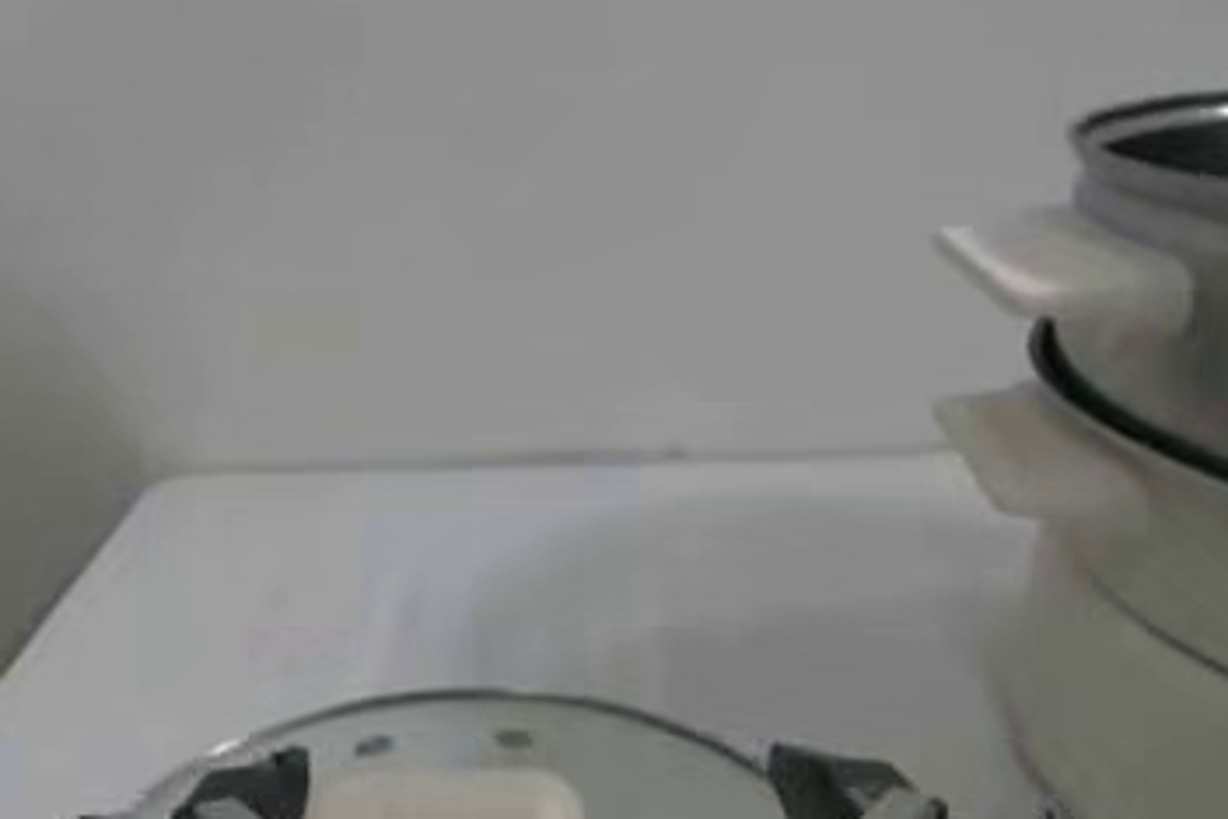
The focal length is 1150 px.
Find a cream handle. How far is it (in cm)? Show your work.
Pixel: (1058, 271)
Edges: (944, 250), (1190, 281)
Span in pixels = sqrt((1190 - 944)**2 + (281 - 250)**2) = 248 px
Real span ~ 7.1 cm
Distance from the camera = focal length * real span / span in pixels = 1150 * 7.1 / 248 = 32.9 cm
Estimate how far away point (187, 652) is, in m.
0.524
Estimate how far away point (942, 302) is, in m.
0.645
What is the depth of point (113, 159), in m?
0.633
